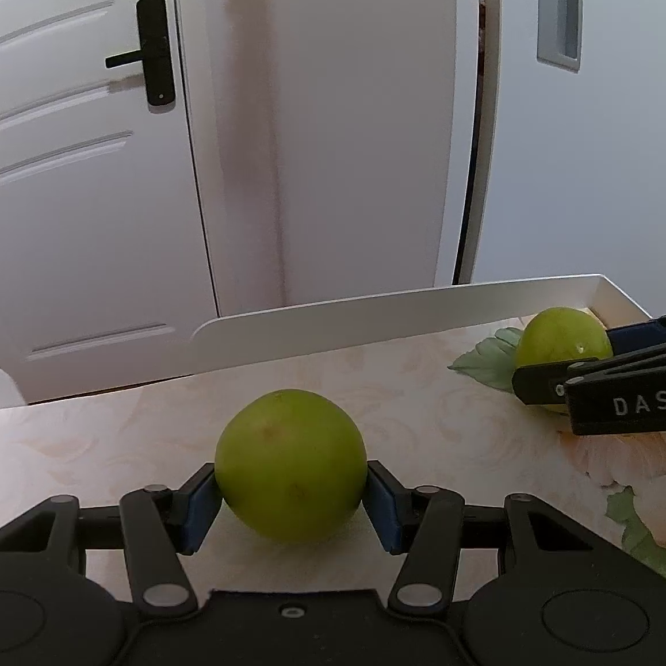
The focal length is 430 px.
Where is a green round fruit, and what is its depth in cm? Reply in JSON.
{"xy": [291, 457], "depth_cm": 12.1}
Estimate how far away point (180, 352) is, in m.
1.301
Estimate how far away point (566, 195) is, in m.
0.283
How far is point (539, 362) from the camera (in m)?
0.190
